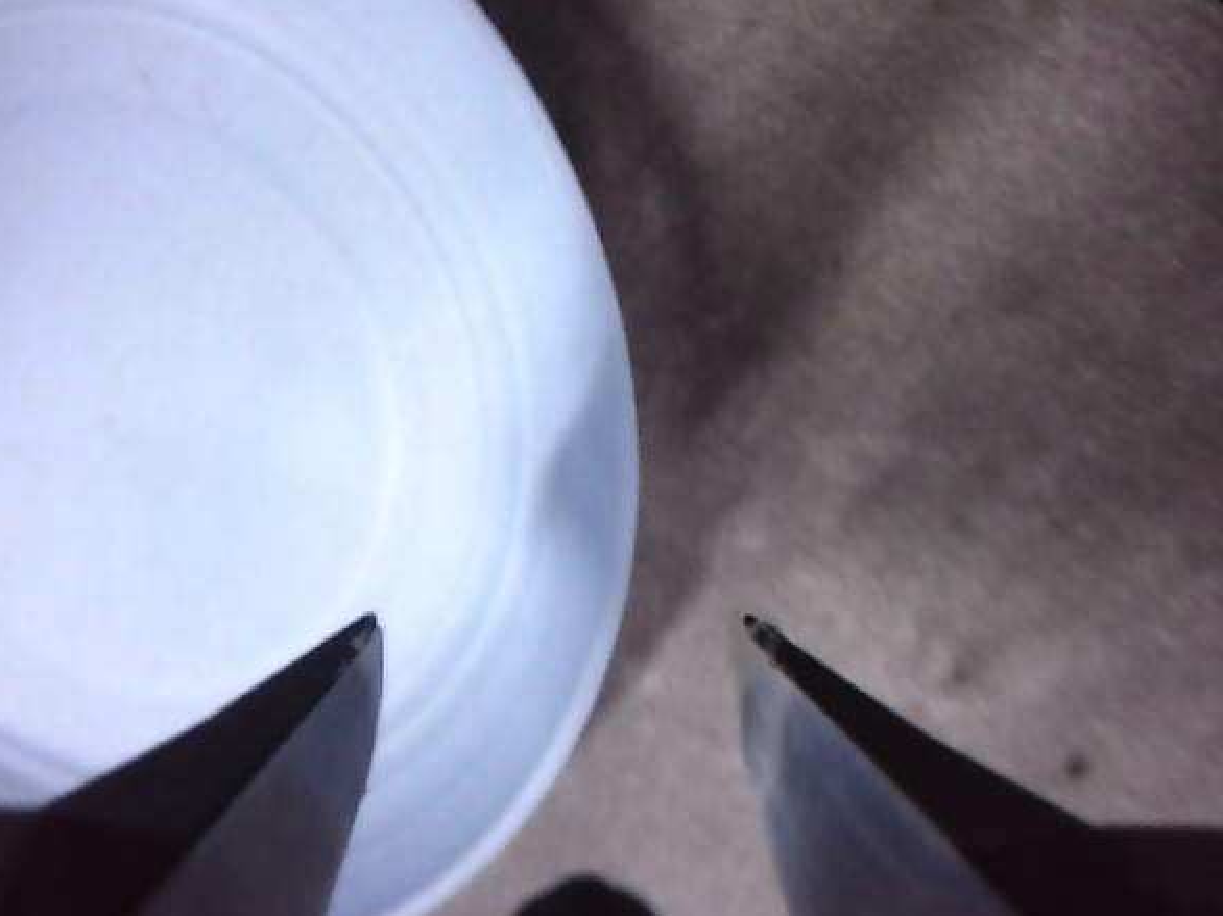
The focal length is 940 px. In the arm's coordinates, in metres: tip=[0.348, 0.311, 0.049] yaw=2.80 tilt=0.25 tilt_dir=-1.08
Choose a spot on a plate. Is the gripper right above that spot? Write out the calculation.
Plate: pixel (201, 380)
Where the gripper would land: (589, 602)
Error right in the picture ≈ -0.073 m
Error up in the picture ≈ 0.031 m
Picture right, in the arm's axes = (cos(yaw), sin(yaw)) = (cos(2.80), sin(2.80)) = (-0.942, 0.335)
Picture up, in the arm's axes = (-sin(yaw), cos(yaw)) = (-0.335, -0.942)
Move = error right · picture right + error up · picture up = -0.073 · (-0.942, 0.335) + 0.031 · (-0.335, -0.942) = (0.058, -0.054) m
Goal = tip + move = (0.348, 0.311) + (0.058, -0.054) = (0.406, 0.257) m
Distance to move = √(0.058² + (-0.054)²) = 0.079 m
Lined up (within 0.02 m)? 0.079 ≥ 0.02, so no
